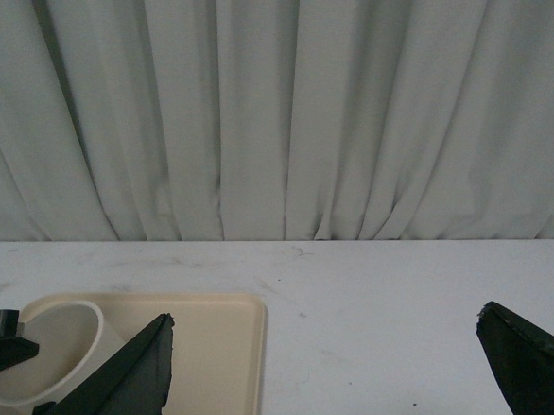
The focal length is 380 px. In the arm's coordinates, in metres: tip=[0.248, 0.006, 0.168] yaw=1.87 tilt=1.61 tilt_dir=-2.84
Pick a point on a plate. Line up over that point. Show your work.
Plate: at (214, 359)
Spot straight below the gripper: below the image
Gap right in the image ≈ -0.084 m
Gap up in the image ≈ 0.217 m
Image right, in the arm's axes = (cos(yaw), sin(yaw)) = (cos(1.87), sin(1.87)) = (-0.295, 0.956)
Image up, in the arm's axes = (-sin(yaw), cos(yaw)) = (-0.956, -0.295)
Move = gap right · image right + gap up · image up = -0.084 · (-0.295, 0.956) + 0.217 · (-0.956, -0.295) = (-0.183, -0.144) m
Goal = tip + move = (0.248, 0.006) + (-0.183, -0.144) = (0.065, -0.138) m
Distance to move = √((-0.183)² + (-0.144)²) = 0.233 m
Lined up before the move (within 0.02 m)? 0.233 ≥ 0.02, so no
